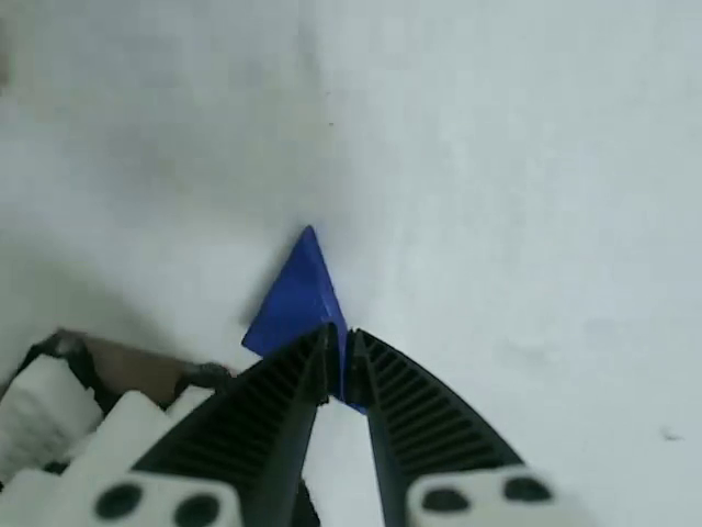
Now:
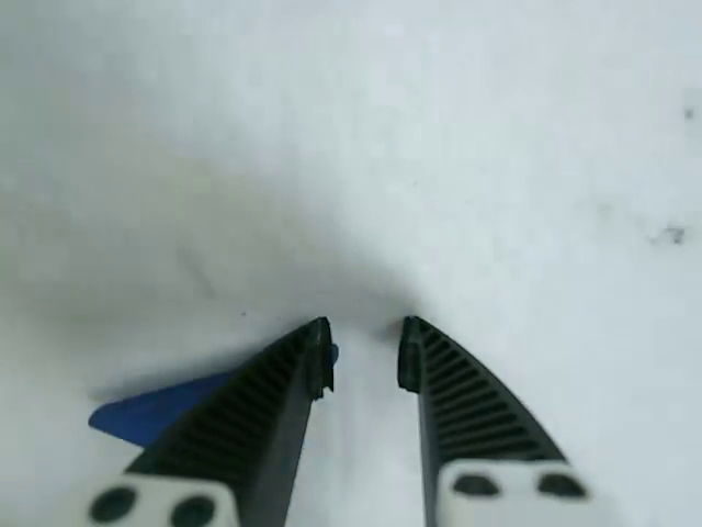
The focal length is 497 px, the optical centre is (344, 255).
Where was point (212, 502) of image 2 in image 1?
on the gripper
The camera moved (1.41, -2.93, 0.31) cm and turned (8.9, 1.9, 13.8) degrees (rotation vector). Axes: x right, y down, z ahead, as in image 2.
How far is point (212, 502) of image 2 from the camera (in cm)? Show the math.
In image 1: it moves with the camera, so can't triangulate
Depth ≈ 7.5 cm
